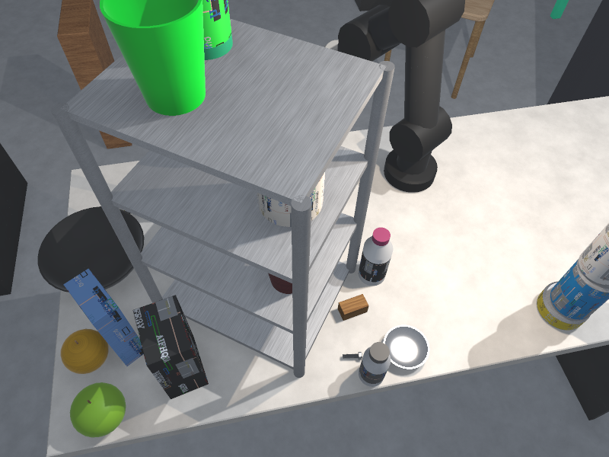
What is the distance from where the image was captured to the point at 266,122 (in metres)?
0.52

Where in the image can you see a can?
[578,294]

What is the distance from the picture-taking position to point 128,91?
0.54 metres

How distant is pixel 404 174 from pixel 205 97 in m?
0.61

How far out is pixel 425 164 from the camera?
3.390ft

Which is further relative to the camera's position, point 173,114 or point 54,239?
point 54,239

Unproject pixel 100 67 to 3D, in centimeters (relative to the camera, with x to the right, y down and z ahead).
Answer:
(-81.0, -63.8, 194.7)

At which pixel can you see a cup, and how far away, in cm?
(161,49), 44.3 cm

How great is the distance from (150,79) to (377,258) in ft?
1.67

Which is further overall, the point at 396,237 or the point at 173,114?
the point at 396,237

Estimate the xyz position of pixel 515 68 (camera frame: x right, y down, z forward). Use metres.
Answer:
(1.154, -0.875, 2.685)

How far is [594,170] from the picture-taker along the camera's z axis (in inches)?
43.66

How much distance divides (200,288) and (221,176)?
1.004 feet

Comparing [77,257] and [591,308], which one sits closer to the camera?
[591,308]

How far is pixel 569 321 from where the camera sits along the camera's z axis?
0.86 m

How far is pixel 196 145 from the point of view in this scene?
1.620 feet

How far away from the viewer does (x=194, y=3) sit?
1.557 feet

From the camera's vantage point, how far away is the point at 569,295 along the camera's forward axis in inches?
32.36

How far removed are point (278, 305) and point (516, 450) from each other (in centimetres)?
125.0
